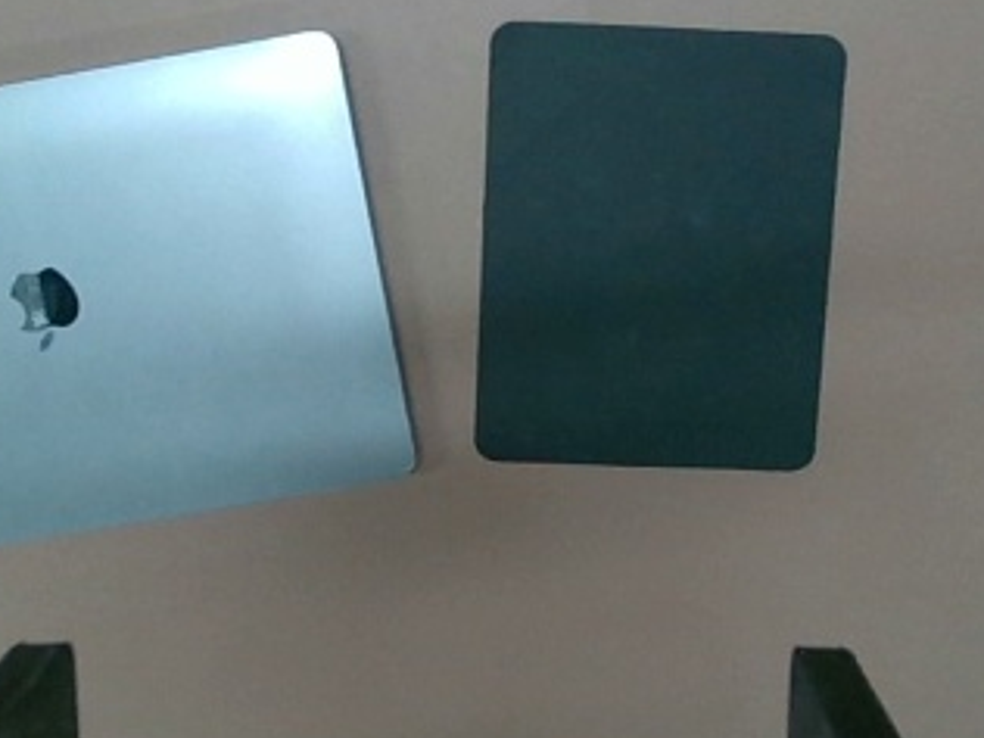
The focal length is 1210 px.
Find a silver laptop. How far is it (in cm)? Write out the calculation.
Location: (70, 300)
Edges: (9, 84), (87, 526)
Apparent span = √((87 − 9)² + (526 − 84)²) = 449 px
Physical span ≈ 20.8 cm
Distance = focal length × physical span ÷ apparent span = 1210 × 20.8 ÷ 449 = 56.1 cm
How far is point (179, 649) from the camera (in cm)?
58.3
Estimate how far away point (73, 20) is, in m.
0.54
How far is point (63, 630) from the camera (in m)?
0.58
